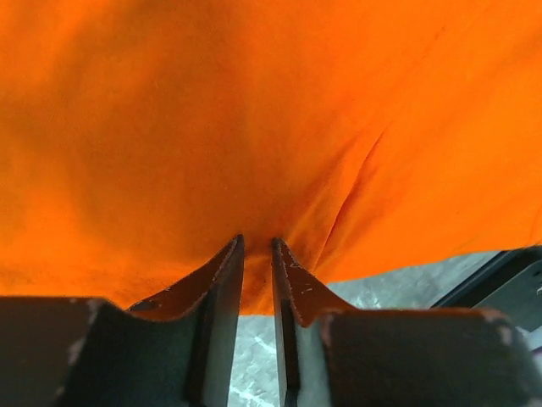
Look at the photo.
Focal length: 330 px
Operator: Suppose you drive the end effector forward by 70 mm. Would you still come up short of the orange shirt at (366, 133)?
(A) No
(B) Yes
Robot: (A) No
Operator: How much left-right adjustment before the fingers are lined up with the orange shirt at (366, 133)?
(A) 46 mm right
(B) 46 mm left
Robot: (A) 46 mm right
